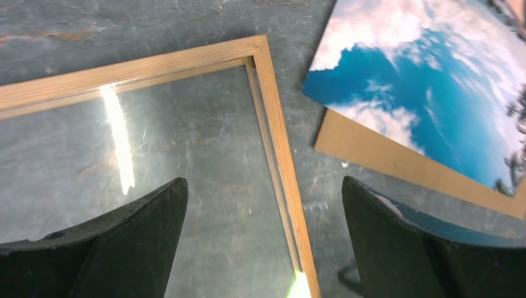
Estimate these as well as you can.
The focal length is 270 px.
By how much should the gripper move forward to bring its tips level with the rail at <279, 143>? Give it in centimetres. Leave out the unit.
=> 9.1
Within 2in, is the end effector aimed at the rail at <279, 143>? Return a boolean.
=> false
